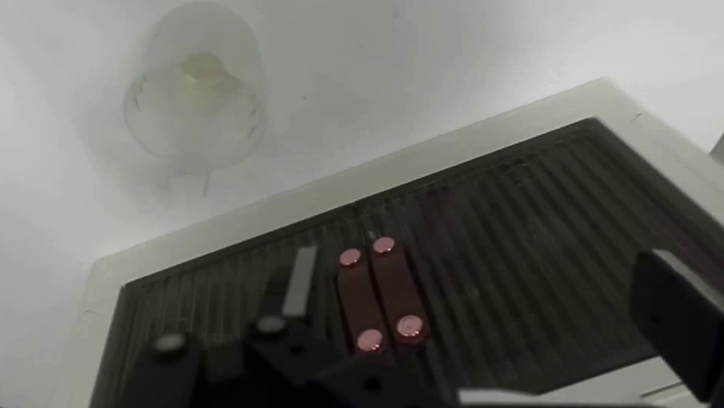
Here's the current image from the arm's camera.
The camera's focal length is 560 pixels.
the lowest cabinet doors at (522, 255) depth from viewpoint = 32.5 centimetres
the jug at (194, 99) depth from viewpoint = 40.6 centimetres
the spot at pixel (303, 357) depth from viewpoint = 10.6 centimetres
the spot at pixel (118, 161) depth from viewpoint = 42.7 centimetres
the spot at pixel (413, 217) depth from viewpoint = 38.1 centimetres
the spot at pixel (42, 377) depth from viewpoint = 55.9 centimetres
